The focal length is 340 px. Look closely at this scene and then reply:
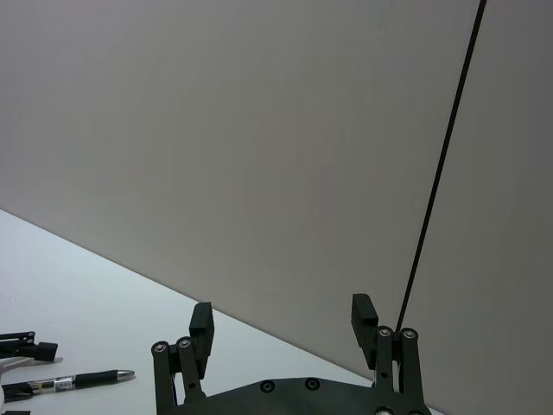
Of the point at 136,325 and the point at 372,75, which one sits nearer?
the point at 372,75

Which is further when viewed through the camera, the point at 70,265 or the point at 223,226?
the point at 70,265

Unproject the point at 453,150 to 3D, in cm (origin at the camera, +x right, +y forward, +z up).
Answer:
(15.0, 28.4, 4.9)

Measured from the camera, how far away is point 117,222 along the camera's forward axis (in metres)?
0.546

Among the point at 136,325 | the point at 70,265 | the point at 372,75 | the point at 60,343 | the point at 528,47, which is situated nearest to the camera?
the point at 528,47

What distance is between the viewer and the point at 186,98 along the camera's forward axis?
41.2 cm

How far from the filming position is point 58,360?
369 mm

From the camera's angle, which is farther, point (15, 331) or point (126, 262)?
point (126, 262)

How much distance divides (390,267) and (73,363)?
13.89 inches

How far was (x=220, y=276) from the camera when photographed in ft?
1.507

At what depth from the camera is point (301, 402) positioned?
0.104 m

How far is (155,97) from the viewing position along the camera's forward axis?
437 mm

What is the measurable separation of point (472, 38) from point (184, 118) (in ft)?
1.017

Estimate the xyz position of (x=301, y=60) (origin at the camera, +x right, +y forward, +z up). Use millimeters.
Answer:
(27, 328, 143)

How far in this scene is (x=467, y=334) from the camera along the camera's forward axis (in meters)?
0.316

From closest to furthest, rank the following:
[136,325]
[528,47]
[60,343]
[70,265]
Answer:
[528,47]
[60,343]
[136,325]
[70,265]

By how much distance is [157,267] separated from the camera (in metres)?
0.522

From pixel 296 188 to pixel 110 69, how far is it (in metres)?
0.320

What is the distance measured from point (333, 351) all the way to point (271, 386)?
31.7 centimetres

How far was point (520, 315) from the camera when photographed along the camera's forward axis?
28.9 centimetres

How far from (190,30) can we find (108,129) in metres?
0.209

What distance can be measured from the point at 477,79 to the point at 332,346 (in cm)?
30.9

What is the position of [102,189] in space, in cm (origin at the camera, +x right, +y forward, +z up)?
(-27.8, 54.6, 2.9)
